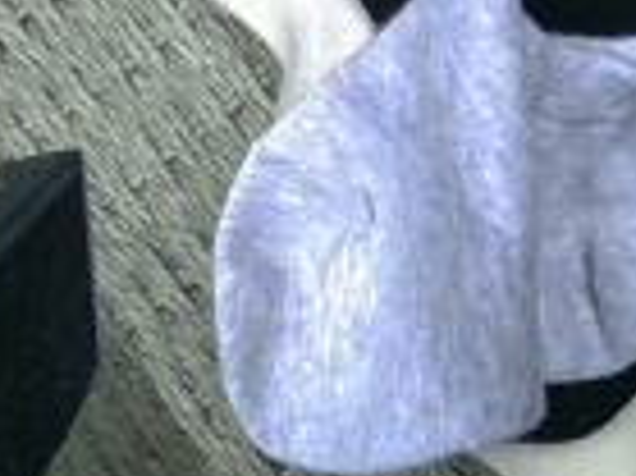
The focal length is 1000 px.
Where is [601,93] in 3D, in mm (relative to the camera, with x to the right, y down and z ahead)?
(52, -26, 177)

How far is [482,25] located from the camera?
15.6 cm

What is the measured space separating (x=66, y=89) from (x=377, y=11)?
0.087 m

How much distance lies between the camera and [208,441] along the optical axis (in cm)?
23.5

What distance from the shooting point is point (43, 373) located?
9.0 cm

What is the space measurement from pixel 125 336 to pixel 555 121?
116 mm

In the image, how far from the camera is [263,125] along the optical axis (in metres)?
0.234

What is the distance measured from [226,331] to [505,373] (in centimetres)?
5.2

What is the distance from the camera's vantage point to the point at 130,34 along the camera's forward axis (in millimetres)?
240

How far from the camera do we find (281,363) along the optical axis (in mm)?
188

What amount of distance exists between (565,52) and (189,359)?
0.114 meters

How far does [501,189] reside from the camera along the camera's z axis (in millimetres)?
154

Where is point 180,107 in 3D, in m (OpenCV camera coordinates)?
(-0.032, -0.031, 0.238)

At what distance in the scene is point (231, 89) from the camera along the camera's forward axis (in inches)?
9.25

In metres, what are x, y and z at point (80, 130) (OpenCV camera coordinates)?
(-0.056, -0.026, 0.241)

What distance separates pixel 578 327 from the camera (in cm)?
19.0
